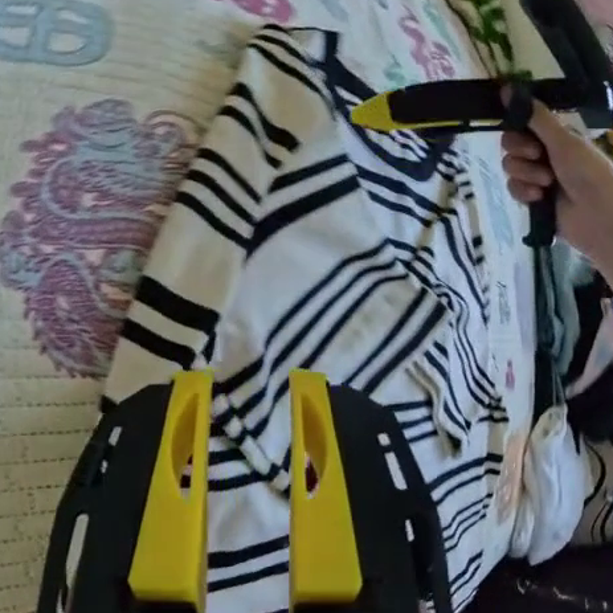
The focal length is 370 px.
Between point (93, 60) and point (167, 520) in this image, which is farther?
point (93, 60)

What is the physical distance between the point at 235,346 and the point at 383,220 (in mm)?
186

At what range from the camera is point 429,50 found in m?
0.513

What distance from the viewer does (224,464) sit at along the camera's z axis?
0.189 metres

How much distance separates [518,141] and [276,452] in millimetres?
254

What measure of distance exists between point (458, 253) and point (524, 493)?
50.1cm

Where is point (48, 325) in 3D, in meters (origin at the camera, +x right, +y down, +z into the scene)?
(-0.115, 0.005, 0.140)

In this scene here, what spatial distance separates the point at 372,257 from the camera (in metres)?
0.285

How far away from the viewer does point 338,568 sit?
0.193ft

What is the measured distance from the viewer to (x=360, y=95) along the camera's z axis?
331 mm

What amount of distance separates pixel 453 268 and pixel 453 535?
29.2 cm

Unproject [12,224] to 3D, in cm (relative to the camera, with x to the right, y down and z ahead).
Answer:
(-13.0, -4.3, 13.3)

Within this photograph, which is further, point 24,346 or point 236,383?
point 236,383

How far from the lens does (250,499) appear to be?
198 millimetres

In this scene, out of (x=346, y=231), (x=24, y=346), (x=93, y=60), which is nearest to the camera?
(x=24, y=346)

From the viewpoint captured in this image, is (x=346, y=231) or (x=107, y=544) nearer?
(x=107, y=544)

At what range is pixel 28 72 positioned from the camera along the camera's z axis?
143mm

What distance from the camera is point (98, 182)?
16.4cm

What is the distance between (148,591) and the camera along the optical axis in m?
0.050

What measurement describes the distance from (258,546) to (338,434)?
0.526ft

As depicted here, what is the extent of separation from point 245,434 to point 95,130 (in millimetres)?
188

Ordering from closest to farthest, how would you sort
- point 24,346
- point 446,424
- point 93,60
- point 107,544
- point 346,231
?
point 107,544
point 24,346
point 93,60
point 346,231
point 446,424

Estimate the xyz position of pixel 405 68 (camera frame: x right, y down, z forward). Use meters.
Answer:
(0.133, -0.304, 0.422)
